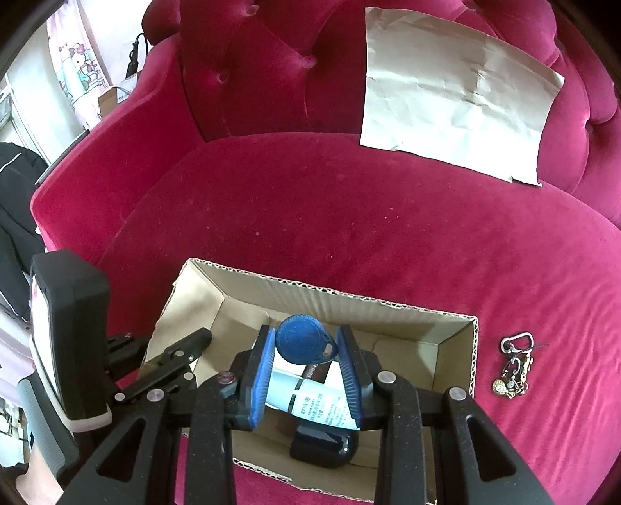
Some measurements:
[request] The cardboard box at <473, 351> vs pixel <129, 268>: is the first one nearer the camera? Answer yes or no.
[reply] Yes.
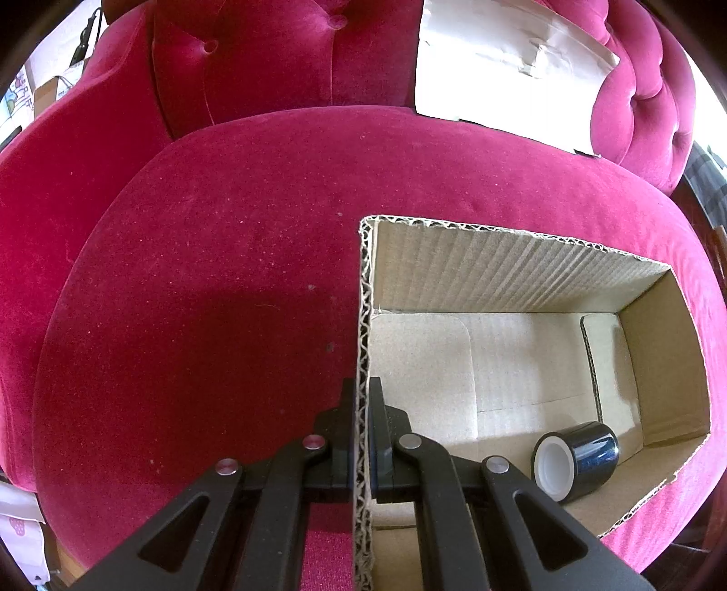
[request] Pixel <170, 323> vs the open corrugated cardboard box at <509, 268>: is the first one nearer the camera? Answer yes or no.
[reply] No.
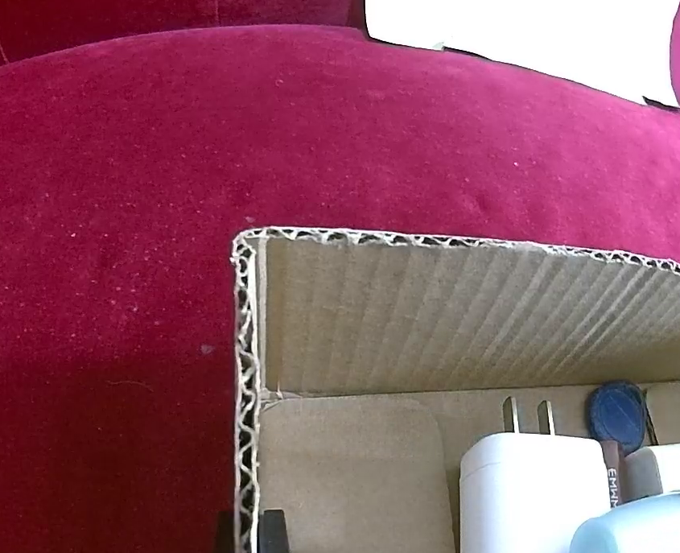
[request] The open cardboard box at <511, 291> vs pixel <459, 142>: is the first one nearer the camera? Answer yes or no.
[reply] Yes.
